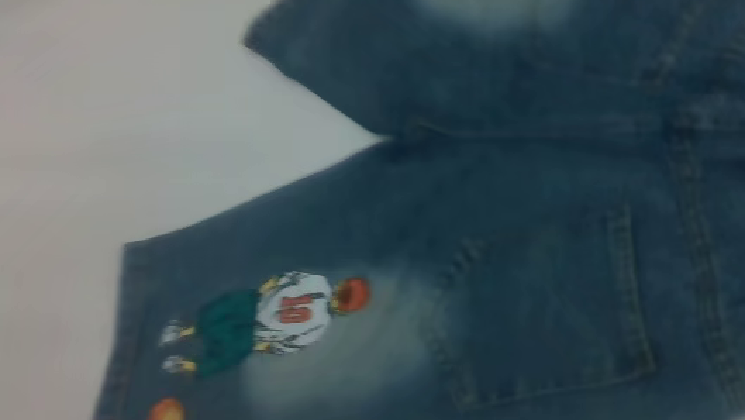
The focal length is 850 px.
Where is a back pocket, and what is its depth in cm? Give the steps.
Position in the image: (537, 319)
Edge pixels: (433, 326), (638, 291)
Span in the image = √((638 - 433)² + (326 - 291)²) = 208 px
Actual span ≈ 12.5 cm
Depth = focal length × actual span / span in the image = 850 × 12.5 / 208 = 51.1 cm
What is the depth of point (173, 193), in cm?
69.2
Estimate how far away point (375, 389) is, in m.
0.520
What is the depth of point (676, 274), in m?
0.482
